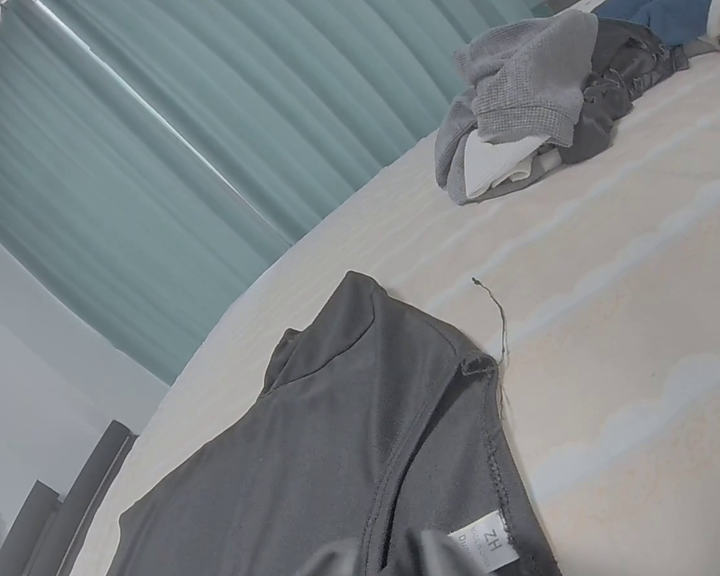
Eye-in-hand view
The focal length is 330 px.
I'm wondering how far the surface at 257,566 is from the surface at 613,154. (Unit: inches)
~15.3 inches
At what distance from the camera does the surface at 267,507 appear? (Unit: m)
~0.185 metres
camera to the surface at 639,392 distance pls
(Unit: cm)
~9.4 centimetres
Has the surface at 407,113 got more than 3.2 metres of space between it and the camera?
No
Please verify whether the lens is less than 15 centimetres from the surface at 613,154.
No
